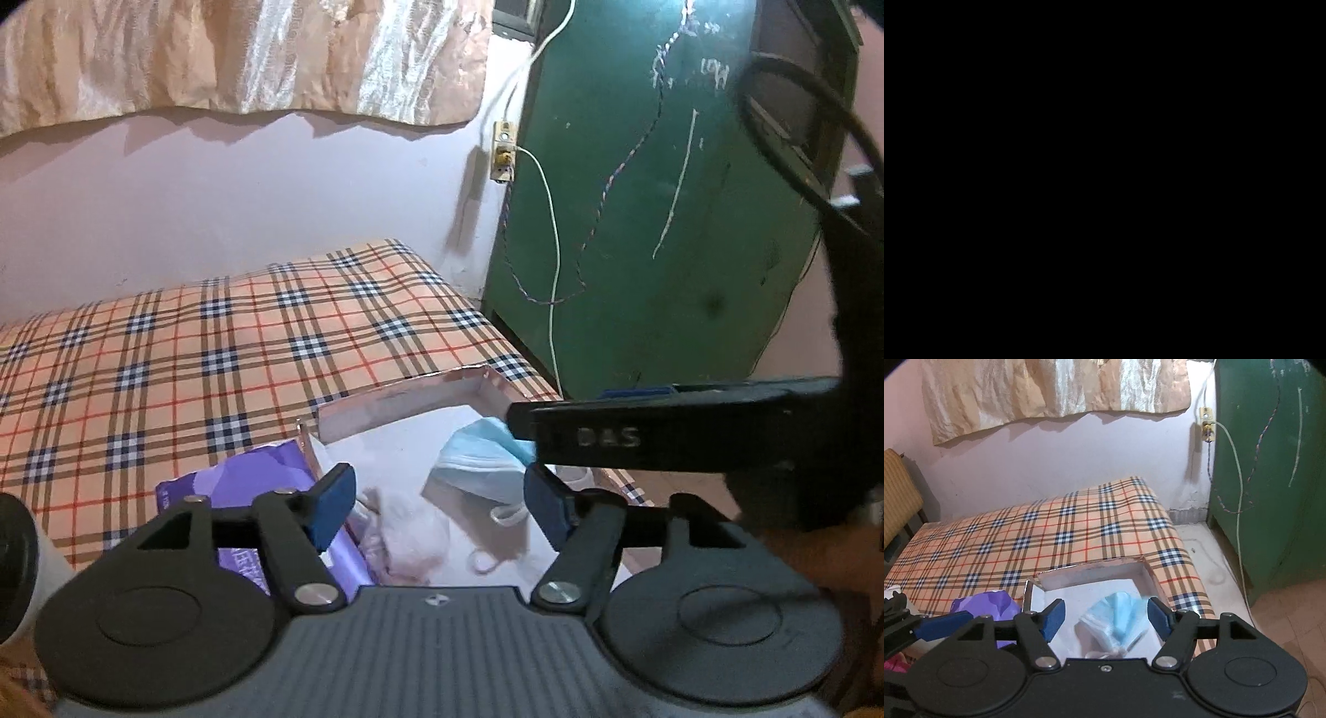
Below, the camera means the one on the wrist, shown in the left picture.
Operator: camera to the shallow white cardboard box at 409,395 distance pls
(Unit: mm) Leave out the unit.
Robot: 358
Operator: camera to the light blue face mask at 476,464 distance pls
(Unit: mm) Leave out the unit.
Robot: 289
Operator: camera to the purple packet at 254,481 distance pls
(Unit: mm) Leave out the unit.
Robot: 201
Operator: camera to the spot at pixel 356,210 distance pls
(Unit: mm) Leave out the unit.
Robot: 939
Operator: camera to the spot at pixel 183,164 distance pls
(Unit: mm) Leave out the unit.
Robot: 677
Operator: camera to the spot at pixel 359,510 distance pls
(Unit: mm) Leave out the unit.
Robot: 239
